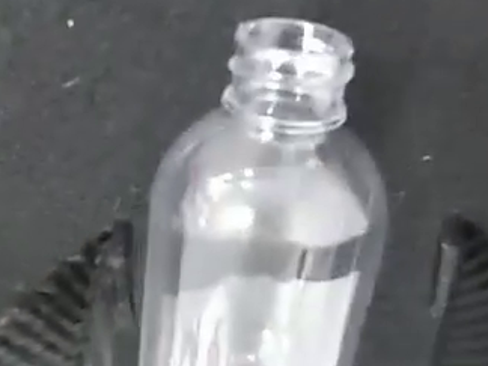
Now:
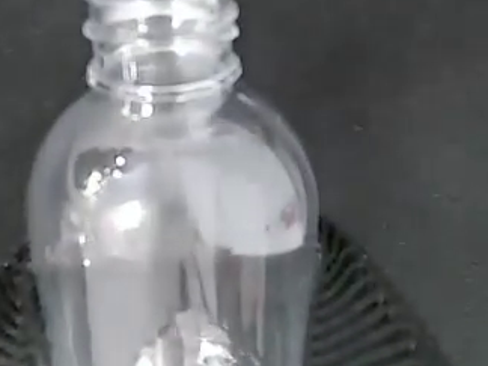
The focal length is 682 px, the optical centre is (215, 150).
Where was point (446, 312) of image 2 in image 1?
out of view
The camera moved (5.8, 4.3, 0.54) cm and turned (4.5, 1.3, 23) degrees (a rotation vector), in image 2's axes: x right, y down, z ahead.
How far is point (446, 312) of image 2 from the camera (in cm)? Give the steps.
Same point in image 1: out of view, so can't triangulate
Estimated depth ≈ 18.1 cm
